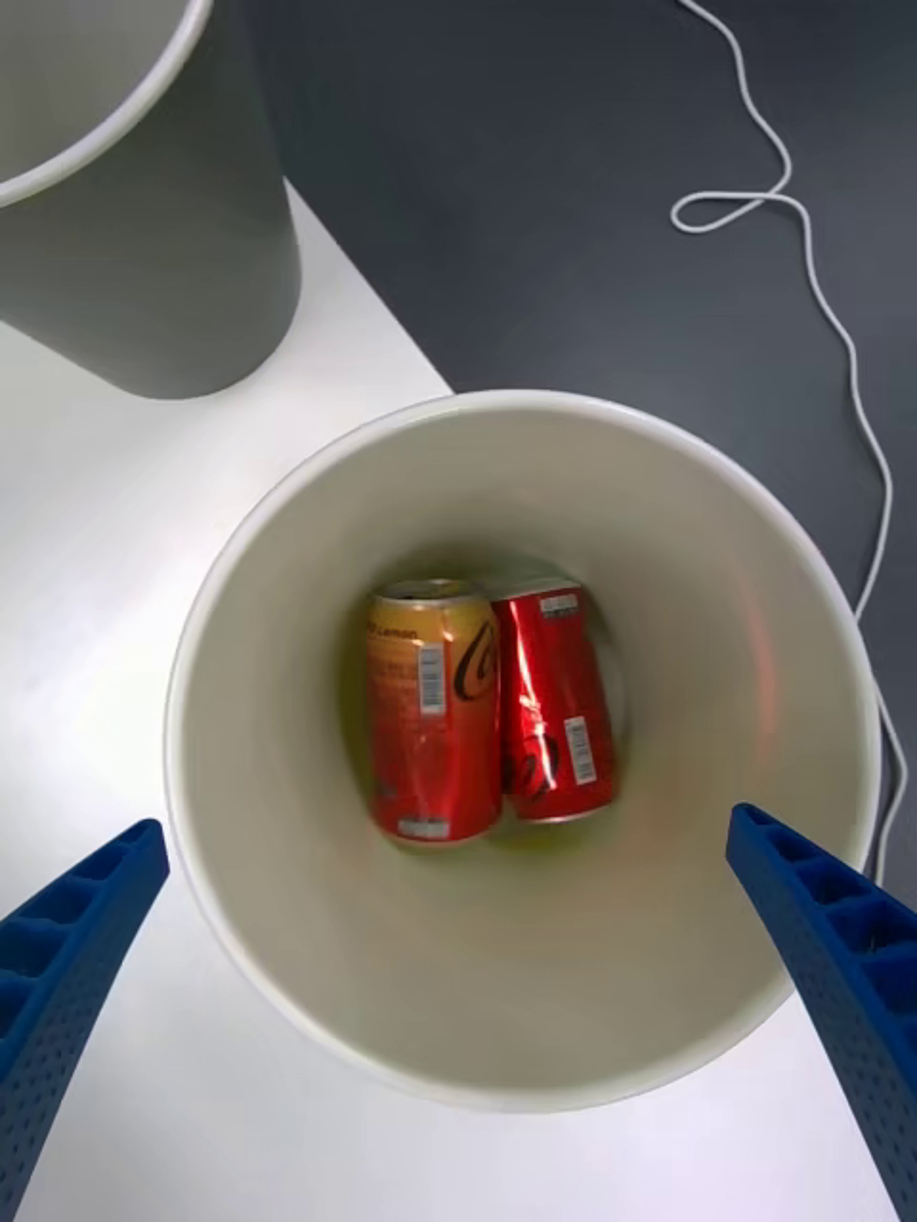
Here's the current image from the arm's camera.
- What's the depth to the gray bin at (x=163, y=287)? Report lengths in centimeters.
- approximately 32.0 cm
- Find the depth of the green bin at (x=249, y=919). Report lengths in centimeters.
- approximately 22.6 cm
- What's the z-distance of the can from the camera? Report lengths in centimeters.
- approximately 33.6 cm
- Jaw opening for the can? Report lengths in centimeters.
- approximately 6.0 cm
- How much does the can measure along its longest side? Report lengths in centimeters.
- approximately 12.0 cm
